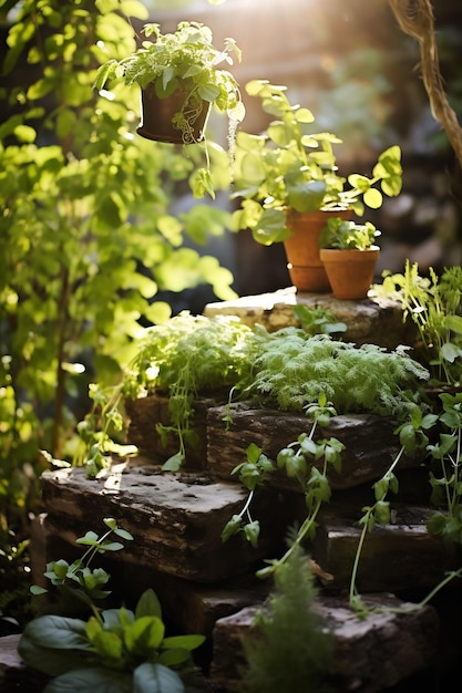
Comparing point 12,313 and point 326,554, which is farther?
point 12,313

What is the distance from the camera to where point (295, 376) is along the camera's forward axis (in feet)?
8.13

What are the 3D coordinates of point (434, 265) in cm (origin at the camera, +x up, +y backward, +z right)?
(51, -478, 127)

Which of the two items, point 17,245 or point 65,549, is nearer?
point 65,549

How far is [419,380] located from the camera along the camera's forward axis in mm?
2709

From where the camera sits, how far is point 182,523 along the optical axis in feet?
7.54

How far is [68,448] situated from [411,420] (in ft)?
6.82

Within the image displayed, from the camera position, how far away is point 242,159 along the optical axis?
10.6 feet

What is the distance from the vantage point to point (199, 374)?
2773mm

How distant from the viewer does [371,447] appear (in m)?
2.35

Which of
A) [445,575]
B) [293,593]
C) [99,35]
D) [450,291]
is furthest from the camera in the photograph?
[99,35]

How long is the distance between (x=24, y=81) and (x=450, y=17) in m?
2.51

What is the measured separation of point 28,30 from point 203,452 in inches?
78.9

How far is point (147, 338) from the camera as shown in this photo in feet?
9.78

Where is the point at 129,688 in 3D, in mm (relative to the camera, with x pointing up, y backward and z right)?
(-861, -1936, -257)

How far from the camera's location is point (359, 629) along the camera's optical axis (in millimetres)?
1910

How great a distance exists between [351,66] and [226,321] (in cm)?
269

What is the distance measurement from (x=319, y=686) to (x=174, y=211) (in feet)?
13.1

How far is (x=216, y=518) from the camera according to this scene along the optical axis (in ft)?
7.61

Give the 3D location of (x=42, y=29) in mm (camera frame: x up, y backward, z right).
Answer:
(1746, -4227, -1036)

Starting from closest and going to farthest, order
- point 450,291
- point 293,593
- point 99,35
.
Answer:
point 293,593 < point 450,291 < point 99,35

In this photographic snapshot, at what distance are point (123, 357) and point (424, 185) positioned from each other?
2.38 metres

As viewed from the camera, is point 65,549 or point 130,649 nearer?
point 130,649
